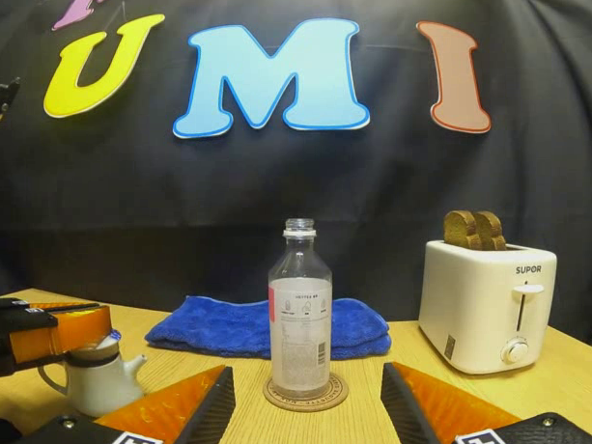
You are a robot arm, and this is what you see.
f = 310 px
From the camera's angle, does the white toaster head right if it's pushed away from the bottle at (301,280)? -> yes
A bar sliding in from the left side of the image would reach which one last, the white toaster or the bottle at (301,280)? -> the white toaster
